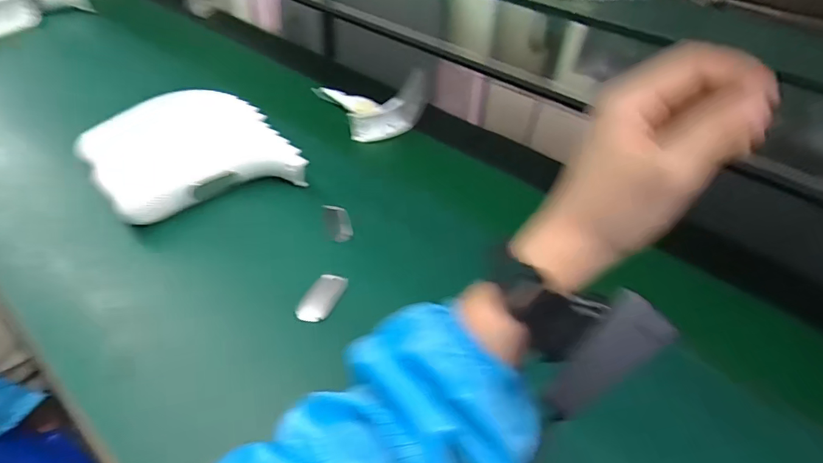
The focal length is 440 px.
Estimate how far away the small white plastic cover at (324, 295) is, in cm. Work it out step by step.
Endpoints: (336, 275), (305, 322)
Actual span ≈ 5.5 cm
Span in the image = √((336 - 305)² + (322 - 275)²) = 56 px
Distance = focal length × actual span / span in the image = 440 × 5.5 / 56 = 43.2 cm
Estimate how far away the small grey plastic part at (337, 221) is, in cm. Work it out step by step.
Endpoints: (332, 205), (343, 242)
Actual span ≈ 4.4 cm
Span in the image = √((343 - 332)² + (242 - 205)²) = 39 px
Distance = focal length × actual span / span in the image = 440 × 4.4 / 39 = 49.6 cm
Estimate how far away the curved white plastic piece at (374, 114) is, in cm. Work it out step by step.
Endpoints: (316, 95), (426, 73)
Actual span ≈ 17.8 cm
Span in the image = √((426 - 316)² + (95 - 73)²) = 112 px
Distance = focal length × actual span / span in the image = 440 × 17.8 / 112 = 69.9 cm
